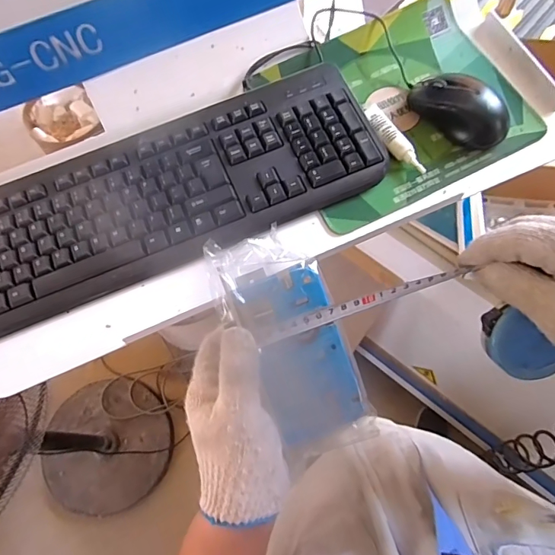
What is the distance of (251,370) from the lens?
0.308m

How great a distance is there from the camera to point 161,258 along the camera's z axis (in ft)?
1.360

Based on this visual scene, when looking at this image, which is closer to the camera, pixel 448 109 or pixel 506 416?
pixel 448 109

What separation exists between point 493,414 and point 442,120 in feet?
3.200

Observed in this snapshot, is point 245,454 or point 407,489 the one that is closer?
point 245,454

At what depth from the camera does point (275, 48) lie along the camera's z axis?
1.599 feet

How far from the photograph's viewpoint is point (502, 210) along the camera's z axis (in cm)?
80.0

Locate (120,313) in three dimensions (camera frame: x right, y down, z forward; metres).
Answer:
(-0.150, 0.035, 0.411)

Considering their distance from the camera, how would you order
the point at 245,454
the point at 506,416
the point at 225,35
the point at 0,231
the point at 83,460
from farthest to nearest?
the point at 83,460 → the point at 506,416 → the point at 225,35 → the point at 0,231 → the point at 245,454

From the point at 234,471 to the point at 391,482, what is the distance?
144mm

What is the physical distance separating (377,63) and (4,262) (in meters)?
0.449

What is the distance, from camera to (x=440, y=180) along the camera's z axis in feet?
1.458

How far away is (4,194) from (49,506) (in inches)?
53.58

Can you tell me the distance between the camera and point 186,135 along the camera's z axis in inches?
17.78

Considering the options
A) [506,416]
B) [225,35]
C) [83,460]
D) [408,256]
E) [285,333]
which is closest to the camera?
[285,333]

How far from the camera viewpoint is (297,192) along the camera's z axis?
1.394ft

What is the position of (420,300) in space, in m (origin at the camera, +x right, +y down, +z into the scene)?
(0.359, 0.058, 1.086)

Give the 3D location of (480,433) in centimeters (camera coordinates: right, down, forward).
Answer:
(58.8, 45.3, 124.2)

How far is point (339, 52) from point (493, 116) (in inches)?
7.19

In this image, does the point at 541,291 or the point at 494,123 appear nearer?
the point at 541,291

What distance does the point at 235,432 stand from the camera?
29.5cm

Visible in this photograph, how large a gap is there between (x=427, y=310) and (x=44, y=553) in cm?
143.9

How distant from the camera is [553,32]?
858 mm
